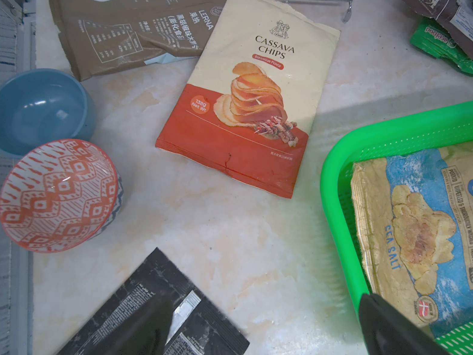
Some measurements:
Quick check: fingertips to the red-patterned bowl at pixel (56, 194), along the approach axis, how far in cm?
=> The approach depth from the fingertips to the red-patterned bowl at pixel (56, 194) is about 14.4 cm.
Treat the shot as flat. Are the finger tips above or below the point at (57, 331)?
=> In the shot, the finger tips are above the point at (57, 331).
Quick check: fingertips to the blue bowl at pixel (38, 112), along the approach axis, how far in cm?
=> The approach depth from the fingertips to the blue bowl at pixel (38, 112) is about 21.9 cm.
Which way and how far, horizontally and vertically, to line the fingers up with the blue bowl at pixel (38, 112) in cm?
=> To center the blue bowl at pixel (38, 112) on the tool axis, the gripper moves 29.3 cm left and 4.7 cm up.
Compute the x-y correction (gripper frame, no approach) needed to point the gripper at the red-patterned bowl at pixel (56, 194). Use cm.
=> The alignment correction needed for the red-patterned bowl at pixel (56, 194) in gripper coordinates is 23.7 cm left and 2.9 cm down.
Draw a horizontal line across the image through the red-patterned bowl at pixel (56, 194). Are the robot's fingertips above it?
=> No.
